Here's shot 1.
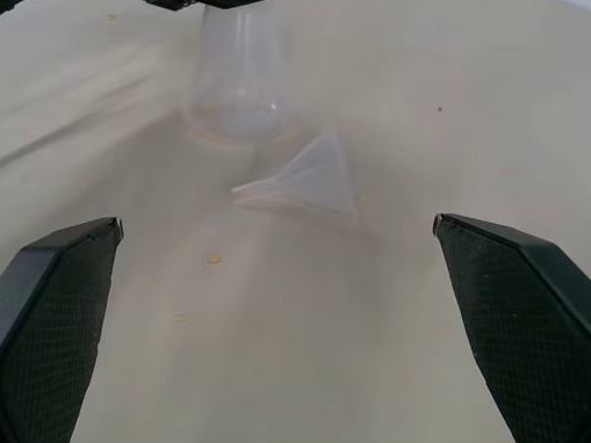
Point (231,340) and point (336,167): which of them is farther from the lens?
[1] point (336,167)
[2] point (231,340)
[1] point (336,167)
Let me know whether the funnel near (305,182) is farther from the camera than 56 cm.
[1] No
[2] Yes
[1] No
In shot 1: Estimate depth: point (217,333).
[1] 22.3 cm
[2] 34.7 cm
[1] 22.3 cm
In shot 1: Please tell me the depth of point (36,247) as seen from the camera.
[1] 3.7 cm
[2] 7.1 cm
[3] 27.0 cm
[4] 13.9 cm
[2] 7.1 cm
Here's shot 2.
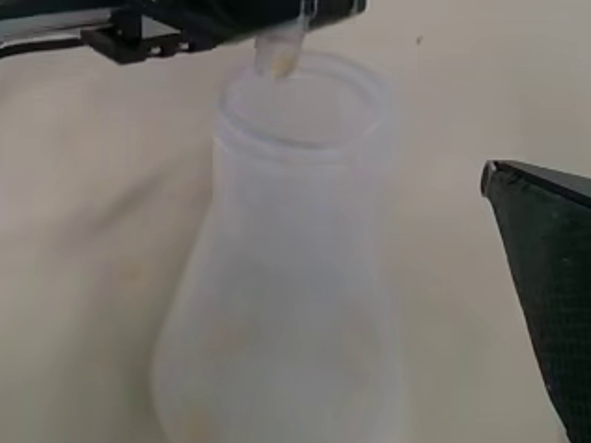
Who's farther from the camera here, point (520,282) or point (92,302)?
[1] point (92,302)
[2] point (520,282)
[1] point (92,302)
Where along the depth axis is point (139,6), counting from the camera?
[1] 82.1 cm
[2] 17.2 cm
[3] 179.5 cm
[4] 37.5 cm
[2] 17.2 cm
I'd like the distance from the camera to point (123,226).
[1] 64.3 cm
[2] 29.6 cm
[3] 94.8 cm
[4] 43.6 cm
[2] 29.6 cm
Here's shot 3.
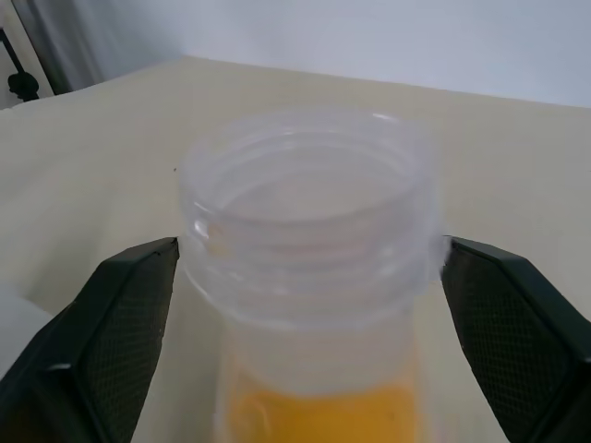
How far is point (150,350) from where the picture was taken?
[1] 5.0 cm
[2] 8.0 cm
[2] 8.0 cm
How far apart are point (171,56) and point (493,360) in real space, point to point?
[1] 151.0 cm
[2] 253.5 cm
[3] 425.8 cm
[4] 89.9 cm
[4] 89.9 cm
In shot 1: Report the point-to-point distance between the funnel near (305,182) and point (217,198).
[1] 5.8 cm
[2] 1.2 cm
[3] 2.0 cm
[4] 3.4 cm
[1] 5.8 cm
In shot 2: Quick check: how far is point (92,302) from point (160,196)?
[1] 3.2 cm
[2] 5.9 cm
[2] 5.9 cm
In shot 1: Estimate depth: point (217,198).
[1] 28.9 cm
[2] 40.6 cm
[1] 28.9 cm
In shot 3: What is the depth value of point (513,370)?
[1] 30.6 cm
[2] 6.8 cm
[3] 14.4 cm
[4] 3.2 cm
[2] 6.8 cm
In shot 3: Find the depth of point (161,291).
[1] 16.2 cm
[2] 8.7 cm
[2] 8.7 cm
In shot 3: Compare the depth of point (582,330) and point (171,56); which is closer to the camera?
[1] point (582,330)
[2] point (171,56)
[1] point (582,330)
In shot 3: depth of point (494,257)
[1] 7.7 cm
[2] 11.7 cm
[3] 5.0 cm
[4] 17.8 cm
[1] 7.7 cm
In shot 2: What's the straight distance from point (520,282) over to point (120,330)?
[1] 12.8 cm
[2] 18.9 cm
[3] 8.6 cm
[2] 18.9 cm
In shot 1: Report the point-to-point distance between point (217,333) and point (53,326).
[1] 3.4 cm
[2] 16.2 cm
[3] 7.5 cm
[2] 16.2 cm
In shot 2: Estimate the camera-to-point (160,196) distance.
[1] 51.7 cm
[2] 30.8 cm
[2] 30.8 cm
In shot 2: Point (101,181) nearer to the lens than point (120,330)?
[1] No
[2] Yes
[1] No
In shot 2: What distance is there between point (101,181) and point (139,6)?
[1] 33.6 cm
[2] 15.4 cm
[2] 15.4 cm
